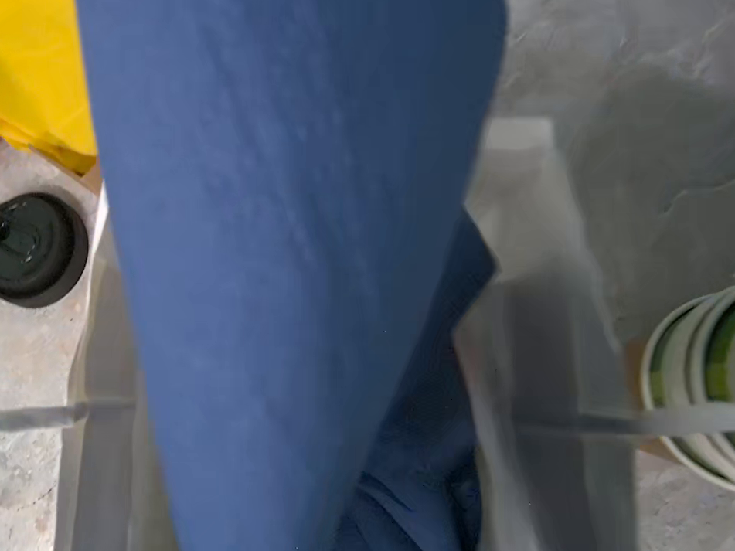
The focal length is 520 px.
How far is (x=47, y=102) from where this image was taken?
1.253 feet

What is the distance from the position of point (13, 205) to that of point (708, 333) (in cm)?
43.7

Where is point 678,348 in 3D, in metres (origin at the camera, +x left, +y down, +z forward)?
(-0.131, 0.031, 0.271)

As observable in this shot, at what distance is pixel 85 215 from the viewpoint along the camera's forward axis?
1.295 ft

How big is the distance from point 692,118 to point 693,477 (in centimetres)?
22.5

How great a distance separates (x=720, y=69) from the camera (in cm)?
43.7

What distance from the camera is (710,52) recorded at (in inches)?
17.31

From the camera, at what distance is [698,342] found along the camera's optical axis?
25.9 cm

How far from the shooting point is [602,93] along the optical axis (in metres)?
0.431

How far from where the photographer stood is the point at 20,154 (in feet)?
1.330

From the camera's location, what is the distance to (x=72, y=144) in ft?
1.232

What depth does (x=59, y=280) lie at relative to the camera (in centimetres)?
36.6

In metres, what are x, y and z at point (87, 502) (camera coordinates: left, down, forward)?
(0.069, 0.053, 0.117)

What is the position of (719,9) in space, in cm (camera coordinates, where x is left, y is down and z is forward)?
(-24.0, -17.8, 44.7)
